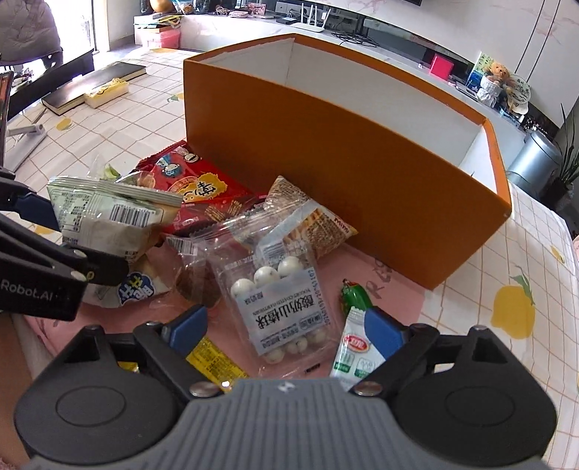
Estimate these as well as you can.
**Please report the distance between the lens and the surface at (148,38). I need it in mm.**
1589

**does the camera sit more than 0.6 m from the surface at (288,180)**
No.

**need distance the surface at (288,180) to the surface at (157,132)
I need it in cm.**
21.8

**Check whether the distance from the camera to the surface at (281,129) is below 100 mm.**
No.

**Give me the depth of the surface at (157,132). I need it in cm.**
33.8

